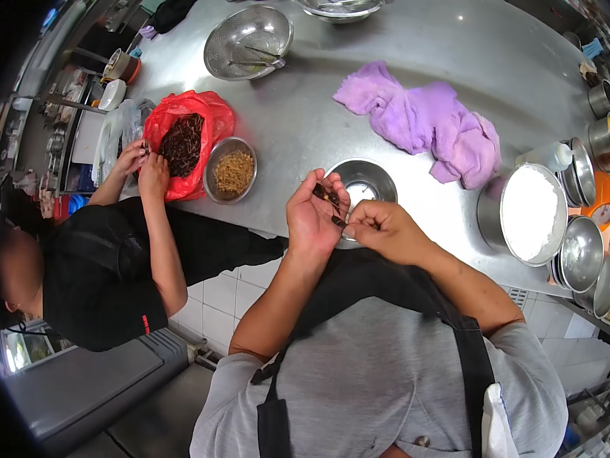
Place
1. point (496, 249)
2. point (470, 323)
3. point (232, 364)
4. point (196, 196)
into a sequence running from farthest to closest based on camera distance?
point (196, 196) > point (496, 249) > point (232, 364) > point (470, 323)

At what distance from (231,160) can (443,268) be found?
1.649ft

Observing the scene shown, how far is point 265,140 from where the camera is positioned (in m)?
0.538

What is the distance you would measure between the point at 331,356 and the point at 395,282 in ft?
0.385

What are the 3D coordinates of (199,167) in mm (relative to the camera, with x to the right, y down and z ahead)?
(-250, -143, 500)

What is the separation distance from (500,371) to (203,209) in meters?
0.689

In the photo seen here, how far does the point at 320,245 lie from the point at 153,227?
39.7 centimetres

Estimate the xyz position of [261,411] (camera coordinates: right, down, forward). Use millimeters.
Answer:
(-46, 167, 167)

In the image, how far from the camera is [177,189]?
0.523 m

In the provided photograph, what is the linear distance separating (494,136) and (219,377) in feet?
2.229

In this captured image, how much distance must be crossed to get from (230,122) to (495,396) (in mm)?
696

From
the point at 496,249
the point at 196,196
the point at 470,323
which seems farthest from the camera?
the point at 196,196

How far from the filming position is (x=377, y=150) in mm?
468

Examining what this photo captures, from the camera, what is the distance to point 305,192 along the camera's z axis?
347 mm

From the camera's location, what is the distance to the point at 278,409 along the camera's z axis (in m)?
0.163

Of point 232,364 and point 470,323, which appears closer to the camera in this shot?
point 470,323

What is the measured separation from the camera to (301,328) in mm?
270

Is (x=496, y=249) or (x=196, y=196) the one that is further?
(x=196, y=196)

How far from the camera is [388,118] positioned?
418 millimetres

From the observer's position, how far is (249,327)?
0.352 m

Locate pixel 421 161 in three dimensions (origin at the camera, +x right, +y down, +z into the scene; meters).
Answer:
(0.247, -0.147, 0.446)

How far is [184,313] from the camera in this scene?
172.6 cm
